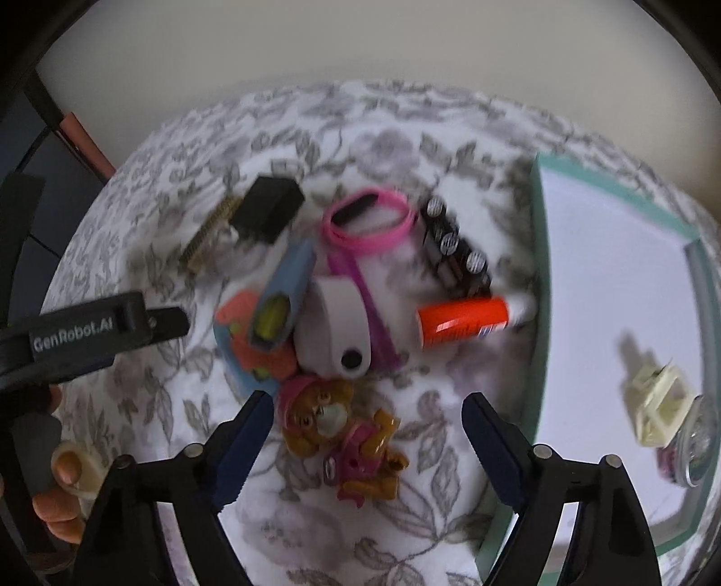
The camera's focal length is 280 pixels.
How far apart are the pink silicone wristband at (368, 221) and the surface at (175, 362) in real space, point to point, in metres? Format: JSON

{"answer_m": 0.183}

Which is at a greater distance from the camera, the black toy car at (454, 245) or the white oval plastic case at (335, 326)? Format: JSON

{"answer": "black toy car"}

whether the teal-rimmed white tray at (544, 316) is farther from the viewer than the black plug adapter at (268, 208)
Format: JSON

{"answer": false}

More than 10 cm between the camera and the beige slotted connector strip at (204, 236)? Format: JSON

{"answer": true}

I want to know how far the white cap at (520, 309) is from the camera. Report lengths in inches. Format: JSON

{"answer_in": 5.4}

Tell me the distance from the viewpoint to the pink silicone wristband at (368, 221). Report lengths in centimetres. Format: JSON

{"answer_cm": 19.2}

